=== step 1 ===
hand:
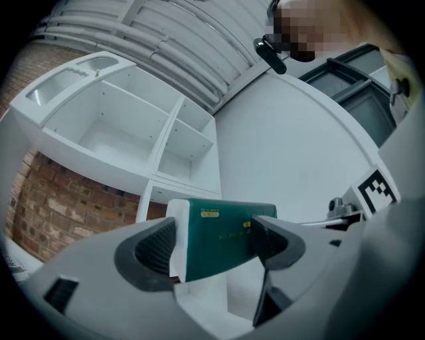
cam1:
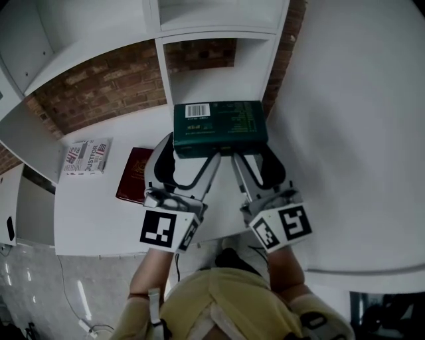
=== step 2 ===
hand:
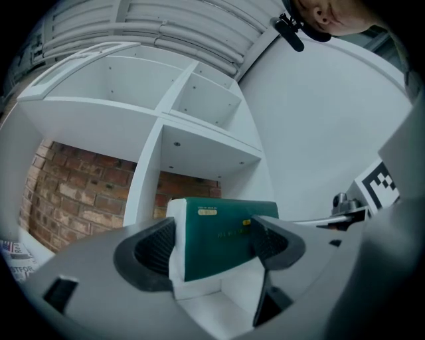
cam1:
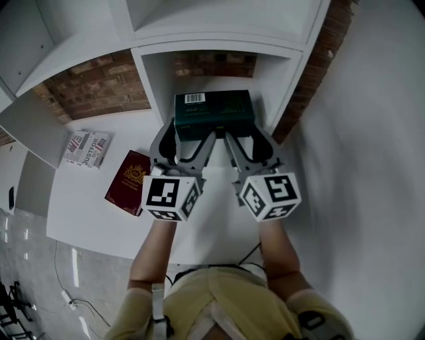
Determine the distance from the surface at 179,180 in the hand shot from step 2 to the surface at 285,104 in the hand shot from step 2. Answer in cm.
about 82.2cm
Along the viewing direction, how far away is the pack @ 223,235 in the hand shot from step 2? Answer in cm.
about 9.3cm
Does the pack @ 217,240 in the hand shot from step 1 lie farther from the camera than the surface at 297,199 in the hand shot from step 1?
no
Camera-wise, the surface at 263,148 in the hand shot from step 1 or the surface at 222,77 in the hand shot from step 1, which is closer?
the surface at 263,148 in the hand shot from step 1
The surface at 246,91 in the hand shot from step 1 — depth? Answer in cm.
about 112.3cm
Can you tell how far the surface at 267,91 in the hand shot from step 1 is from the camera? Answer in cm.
about 84.7cm
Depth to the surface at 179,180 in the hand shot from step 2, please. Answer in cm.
about 43.6cm
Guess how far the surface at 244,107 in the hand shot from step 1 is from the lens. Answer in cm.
about 103.3cm
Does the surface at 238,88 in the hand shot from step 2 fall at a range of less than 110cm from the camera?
yes
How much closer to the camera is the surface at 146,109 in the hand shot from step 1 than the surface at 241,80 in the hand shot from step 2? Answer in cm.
72.9cm
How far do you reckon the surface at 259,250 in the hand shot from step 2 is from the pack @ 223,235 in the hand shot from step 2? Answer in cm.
about 4.5cm
